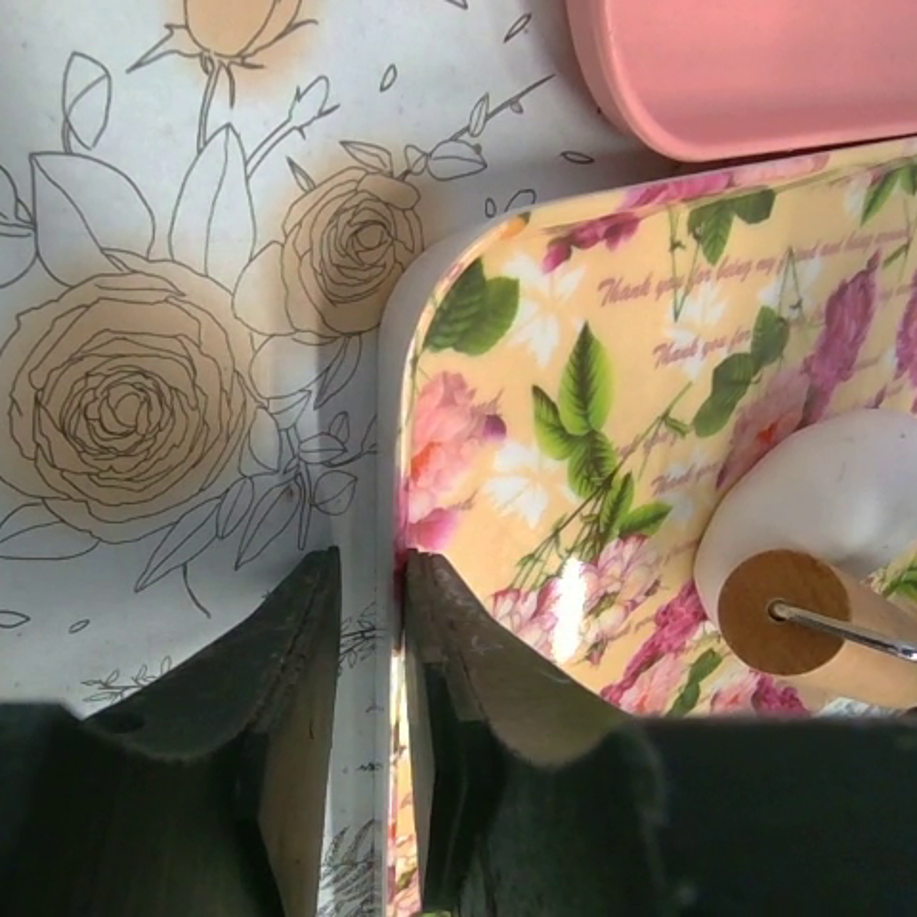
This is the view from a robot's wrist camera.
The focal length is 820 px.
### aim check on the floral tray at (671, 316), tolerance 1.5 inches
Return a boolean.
False

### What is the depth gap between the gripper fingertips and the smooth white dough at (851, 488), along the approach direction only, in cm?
About 5.0 centimeters.

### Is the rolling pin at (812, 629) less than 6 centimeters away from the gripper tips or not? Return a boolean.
False

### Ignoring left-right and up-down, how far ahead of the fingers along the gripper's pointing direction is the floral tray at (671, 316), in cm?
About 5.5 centimeters.

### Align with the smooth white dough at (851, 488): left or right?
Right.

